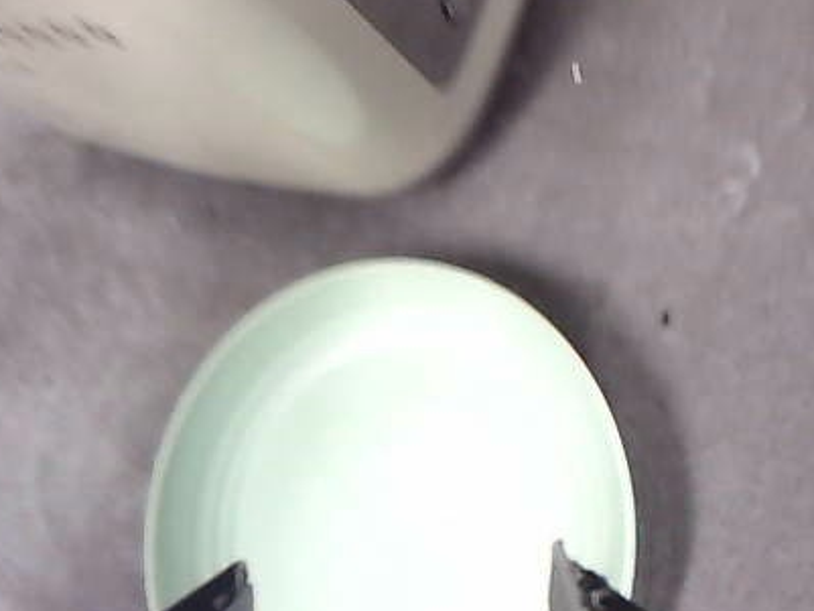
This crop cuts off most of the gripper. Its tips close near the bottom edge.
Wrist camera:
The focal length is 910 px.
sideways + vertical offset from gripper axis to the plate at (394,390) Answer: left by 0.4 centimetres and down by 4.7 centimetres
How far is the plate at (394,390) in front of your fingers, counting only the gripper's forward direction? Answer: 21.1 centimetres
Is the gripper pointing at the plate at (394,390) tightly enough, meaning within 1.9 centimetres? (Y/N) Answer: N
